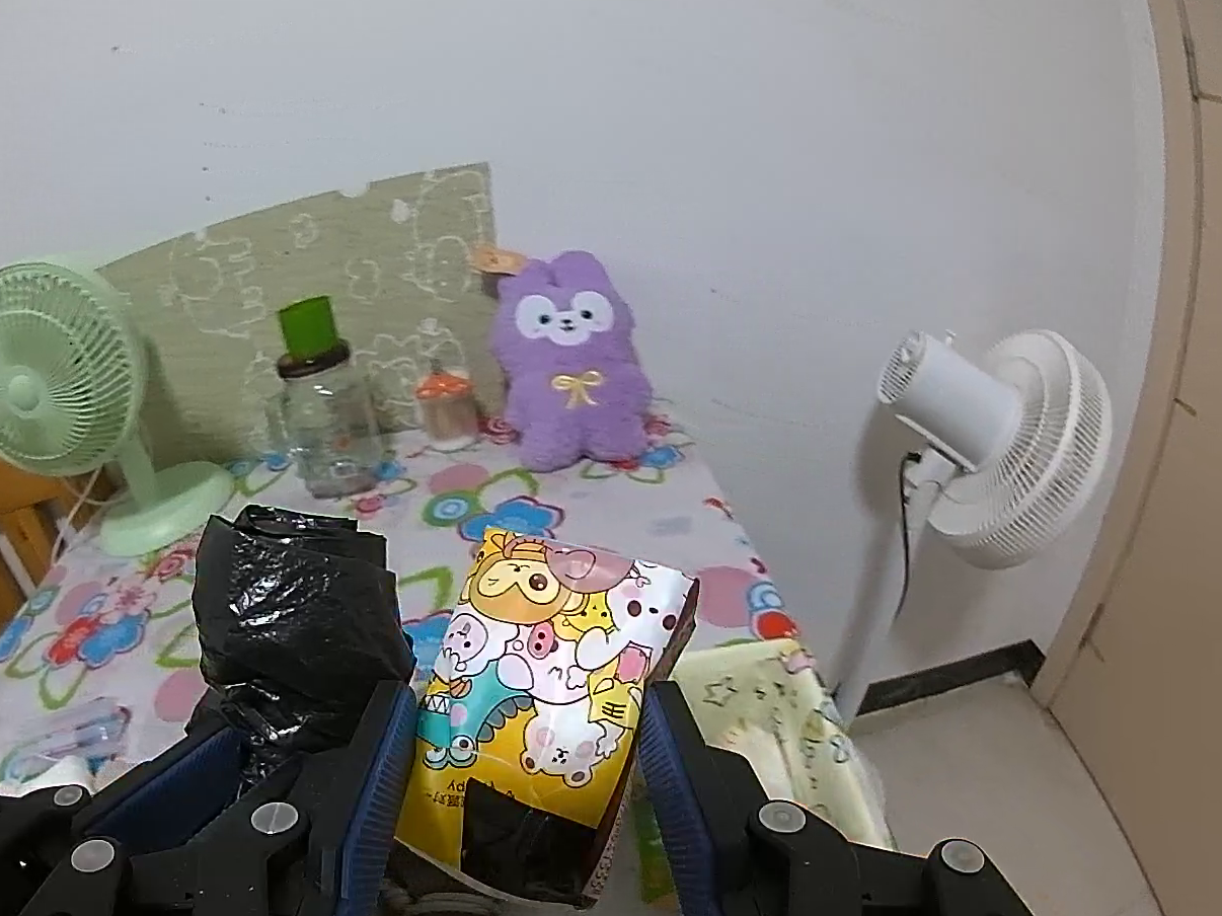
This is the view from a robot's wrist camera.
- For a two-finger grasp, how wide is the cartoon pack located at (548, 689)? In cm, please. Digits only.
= 4.1
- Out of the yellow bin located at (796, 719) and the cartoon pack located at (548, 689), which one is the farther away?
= yellow bin
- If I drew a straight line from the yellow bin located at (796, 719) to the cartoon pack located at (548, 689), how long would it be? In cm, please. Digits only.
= 14.3
